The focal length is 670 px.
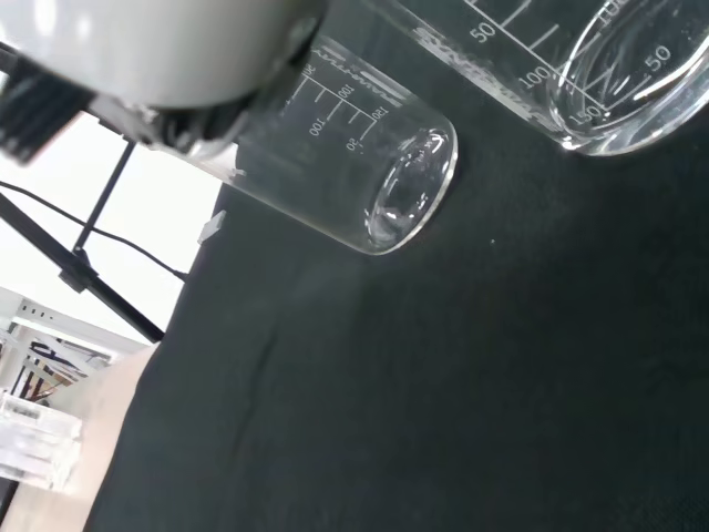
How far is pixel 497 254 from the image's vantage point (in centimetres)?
19.9

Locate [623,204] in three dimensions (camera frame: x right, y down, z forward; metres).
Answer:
(0.064, -0.015, 0.165)

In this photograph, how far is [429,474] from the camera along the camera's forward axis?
18.3cm

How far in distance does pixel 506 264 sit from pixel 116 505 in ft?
1.103

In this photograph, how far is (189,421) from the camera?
0.376 meters

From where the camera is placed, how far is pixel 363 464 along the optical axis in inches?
8.34

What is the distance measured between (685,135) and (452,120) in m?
0.115

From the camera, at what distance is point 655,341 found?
0.460 feet

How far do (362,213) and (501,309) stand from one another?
0.346ft

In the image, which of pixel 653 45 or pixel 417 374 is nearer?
pixel 653 45

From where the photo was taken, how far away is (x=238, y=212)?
49.1 cm

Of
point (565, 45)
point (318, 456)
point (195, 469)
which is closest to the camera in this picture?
point (565, 45)

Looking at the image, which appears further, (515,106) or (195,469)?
(195,469)

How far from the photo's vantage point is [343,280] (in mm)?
284

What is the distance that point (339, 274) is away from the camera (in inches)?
11.45

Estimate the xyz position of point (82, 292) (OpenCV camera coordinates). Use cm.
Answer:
(-28.4, 2.5, 70.6)

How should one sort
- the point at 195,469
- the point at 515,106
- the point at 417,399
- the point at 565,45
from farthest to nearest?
1. the point at 195,469
2. the point at 417,399
3. the point at 515,106
4. the point at 565,45

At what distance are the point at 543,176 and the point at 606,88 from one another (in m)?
0.044

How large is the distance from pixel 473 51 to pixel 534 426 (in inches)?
3.45

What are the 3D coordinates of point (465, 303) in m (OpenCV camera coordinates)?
(0.032, 0.011, 0.203)

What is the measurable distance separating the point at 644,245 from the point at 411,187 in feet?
0.398

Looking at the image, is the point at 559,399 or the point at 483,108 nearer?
the point at 559,399

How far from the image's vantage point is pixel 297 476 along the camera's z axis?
9.67 inches
